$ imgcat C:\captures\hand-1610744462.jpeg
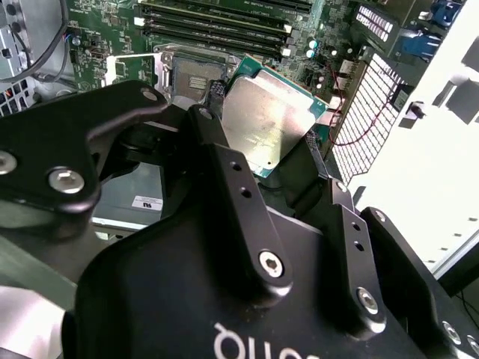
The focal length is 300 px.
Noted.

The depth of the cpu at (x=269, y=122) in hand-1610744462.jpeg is 144 mm.
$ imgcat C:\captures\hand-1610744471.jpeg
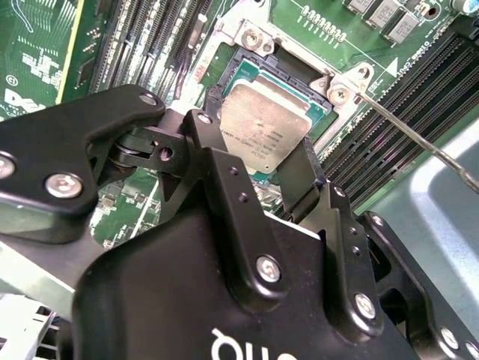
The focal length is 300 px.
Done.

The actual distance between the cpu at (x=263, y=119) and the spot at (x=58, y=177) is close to 99 mm.
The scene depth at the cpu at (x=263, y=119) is 143 mm.
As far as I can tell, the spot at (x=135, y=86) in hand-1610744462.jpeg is 106 mm from the camera.
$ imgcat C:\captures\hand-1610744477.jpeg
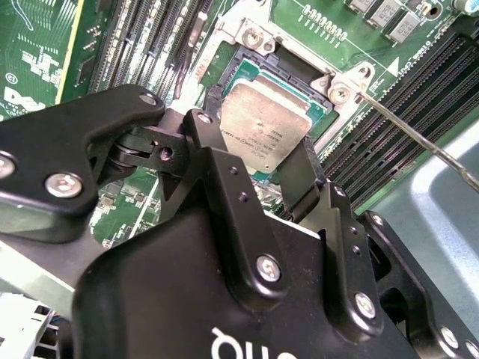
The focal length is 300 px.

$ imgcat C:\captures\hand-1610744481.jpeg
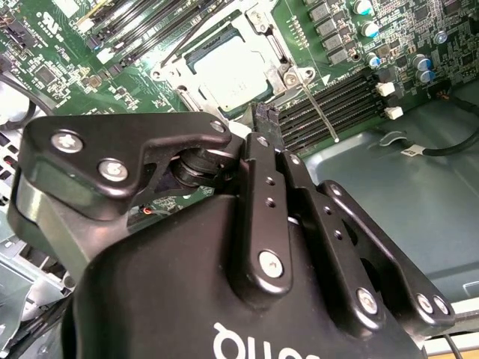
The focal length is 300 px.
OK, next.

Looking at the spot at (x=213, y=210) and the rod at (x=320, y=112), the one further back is the rod at (x=320, y=112).
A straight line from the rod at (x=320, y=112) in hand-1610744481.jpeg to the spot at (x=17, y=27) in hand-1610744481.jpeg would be 220 mm long.
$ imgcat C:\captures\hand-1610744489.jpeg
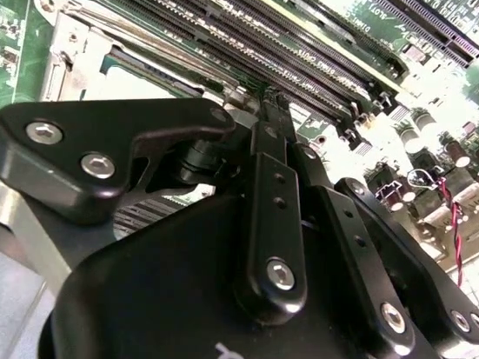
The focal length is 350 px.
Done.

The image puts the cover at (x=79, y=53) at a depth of 134 mm.
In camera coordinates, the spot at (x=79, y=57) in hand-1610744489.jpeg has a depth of 135 mm.
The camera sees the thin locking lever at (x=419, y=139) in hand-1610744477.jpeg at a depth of 99 mm.
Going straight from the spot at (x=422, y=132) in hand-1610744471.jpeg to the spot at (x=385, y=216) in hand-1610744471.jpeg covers 50 mm.
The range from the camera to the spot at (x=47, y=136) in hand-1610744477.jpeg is 72 mm.
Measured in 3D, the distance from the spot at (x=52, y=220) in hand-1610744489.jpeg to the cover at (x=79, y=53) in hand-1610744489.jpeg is 88 mm.
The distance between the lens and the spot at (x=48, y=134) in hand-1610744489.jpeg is 74 mm.
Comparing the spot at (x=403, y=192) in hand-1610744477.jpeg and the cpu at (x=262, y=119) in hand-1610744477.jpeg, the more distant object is the spot at (x=403, y=192) in hand-1610744477.jpeg.
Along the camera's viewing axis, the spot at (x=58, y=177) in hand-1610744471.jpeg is 63 mm out.
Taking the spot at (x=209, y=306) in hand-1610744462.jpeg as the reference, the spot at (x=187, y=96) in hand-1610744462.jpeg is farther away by 285 mm.
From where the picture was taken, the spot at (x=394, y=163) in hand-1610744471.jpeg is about 162 mm away.
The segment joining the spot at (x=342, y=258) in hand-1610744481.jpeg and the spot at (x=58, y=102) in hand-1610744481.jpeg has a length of 243 mm.
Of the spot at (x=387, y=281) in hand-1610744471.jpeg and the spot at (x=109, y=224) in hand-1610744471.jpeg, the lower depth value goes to the spot at (x=387, y=281) in hand-1610744471.jpeg.
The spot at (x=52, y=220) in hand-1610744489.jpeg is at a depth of 73 mm.
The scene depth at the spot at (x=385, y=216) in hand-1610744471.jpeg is 169 mm.
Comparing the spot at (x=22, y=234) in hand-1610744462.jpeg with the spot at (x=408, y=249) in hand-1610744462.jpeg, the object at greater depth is the spot at (x=408, y=249) in hand-1610744462.jpeg.
